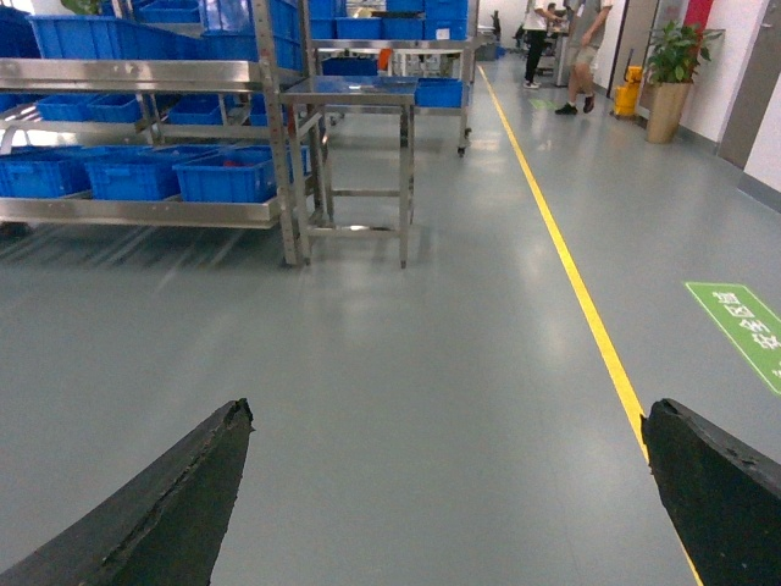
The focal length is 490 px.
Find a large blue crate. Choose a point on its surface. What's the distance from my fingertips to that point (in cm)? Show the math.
Where the fingertips would meet: at (441, 414), depth ≈ 10.1 cm
Large blue crate: at (237, 176), depth ≈ 202.7 cm
Ahead = object depth − fingertip depth = 202.7 − 10.1 = 192.6 cm
Right of the fingertips ≈ -66.9 cm
Down from the fingertips ≈ -54.9 cm
Total distance = √(ahead² + right² + down²) = √(192.6² + (-66.9)² + (-54.9)²) = 211.2 cm
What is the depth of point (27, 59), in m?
1.817
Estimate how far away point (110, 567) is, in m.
0.060
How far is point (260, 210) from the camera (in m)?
2.061
